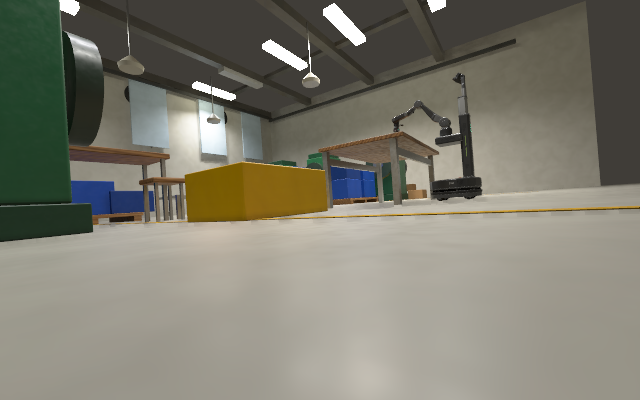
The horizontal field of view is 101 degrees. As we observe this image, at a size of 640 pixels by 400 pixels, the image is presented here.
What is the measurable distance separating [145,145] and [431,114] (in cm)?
873.3

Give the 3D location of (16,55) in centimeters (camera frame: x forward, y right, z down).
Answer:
(144.7, -164.4, -78.3)

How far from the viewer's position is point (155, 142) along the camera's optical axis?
8811mm

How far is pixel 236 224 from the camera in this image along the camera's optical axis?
1410 millimetres

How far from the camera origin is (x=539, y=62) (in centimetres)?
745.9

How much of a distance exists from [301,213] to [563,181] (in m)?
8.49

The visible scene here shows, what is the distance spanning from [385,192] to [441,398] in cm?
750.0

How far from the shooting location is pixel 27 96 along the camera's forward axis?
1471mm

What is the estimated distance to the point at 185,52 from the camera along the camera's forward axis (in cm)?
741.3

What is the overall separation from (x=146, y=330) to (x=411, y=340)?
0.18m

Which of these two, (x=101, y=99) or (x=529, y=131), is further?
(x=529, y=131)

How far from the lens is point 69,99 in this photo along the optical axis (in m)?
1.74

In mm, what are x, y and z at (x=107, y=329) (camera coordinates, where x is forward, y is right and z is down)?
(202, -160, 98)

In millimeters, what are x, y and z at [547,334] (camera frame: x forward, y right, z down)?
(153, 130, 77)

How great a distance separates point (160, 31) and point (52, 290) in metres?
8.59

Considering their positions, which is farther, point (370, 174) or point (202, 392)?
point (370, 174)

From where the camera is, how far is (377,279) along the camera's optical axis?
0.28 metres

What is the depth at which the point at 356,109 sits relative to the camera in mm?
10709

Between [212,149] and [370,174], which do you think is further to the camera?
[212,149]

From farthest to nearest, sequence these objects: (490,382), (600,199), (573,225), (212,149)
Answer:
(212,149), (600,199), (573,225), (490,382)

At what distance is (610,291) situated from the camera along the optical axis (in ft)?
0.68

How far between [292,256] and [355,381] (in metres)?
0.32

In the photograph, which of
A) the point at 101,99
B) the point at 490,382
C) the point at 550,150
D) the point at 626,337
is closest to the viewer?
the point at 490,382
